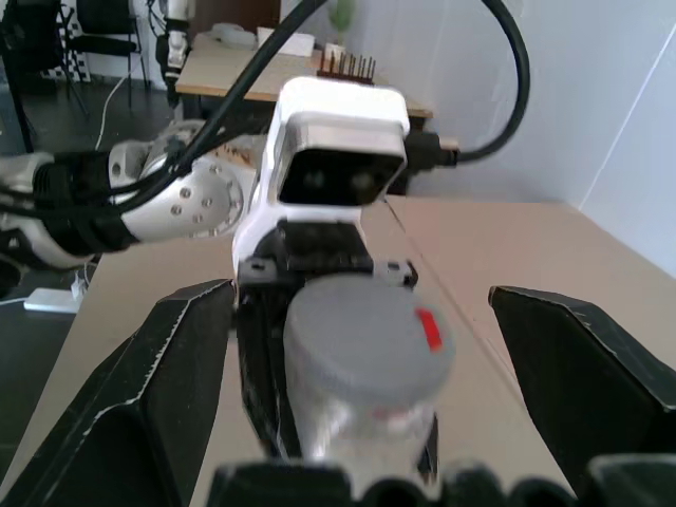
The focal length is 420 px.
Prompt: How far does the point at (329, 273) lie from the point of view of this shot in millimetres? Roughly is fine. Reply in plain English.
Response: Seen from the camera, the point at (329, 273) lies at a depth of 156 mm.

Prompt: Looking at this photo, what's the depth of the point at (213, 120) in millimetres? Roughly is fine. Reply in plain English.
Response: From where the picture was taken, the point at (213, 120) is about 148 mm away.

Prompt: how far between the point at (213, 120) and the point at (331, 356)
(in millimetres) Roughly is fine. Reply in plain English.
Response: Taking depth into account, the point at (213, 120) and the point at (331, 356) are 95 mm apart.

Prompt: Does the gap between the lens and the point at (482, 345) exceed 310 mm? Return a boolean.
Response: true

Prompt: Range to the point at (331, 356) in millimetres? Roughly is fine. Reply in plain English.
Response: The point at (331, 356) sits 103 mm from the camera.

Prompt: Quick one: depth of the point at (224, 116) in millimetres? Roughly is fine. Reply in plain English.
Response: From the lens, the point at (224, 116) is about 148 mm away.

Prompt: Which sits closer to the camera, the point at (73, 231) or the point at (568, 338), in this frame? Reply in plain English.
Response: Looking at the point at (73, 231) and the point at (568, 338), the camera sits closer to the point at (568, 338).

